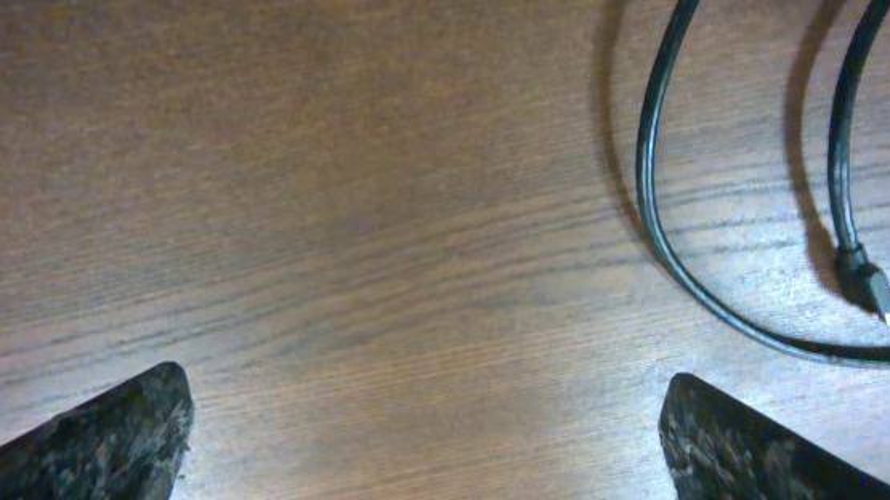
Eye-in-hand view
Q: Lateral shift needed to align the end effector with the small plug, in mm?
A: Right: 162 millimeters.
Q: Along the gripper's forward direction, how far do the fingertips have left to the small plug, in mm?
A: 92 millimeters.
